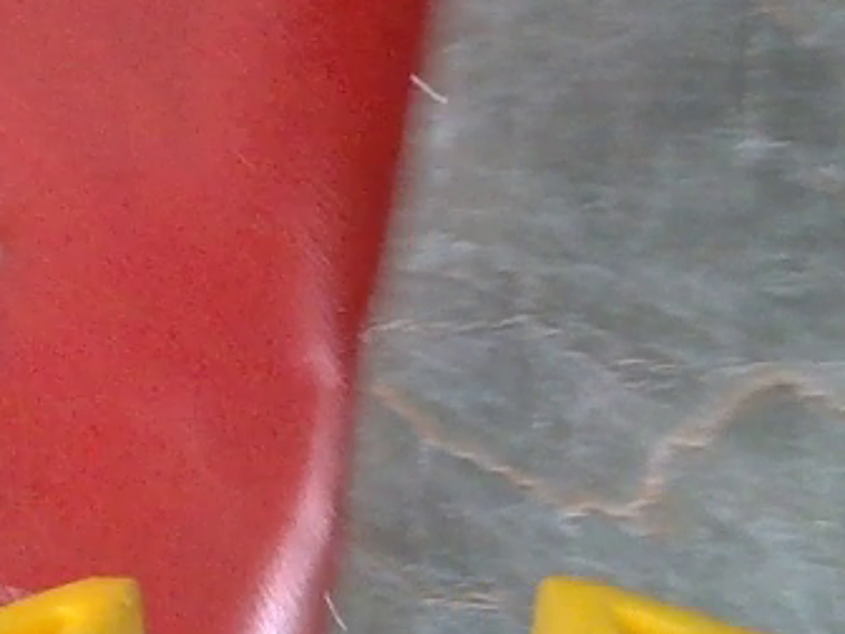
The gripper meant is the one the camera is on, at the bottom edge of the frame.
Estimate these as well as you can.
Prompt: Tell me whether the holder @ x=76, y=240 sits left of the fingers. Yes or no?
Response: Yes

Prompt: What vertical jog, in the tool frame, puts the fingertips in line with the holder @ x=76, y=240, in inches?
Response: Up by 1.1 inches

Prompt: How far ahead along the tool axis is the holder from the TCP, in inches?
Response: 1.2 inches

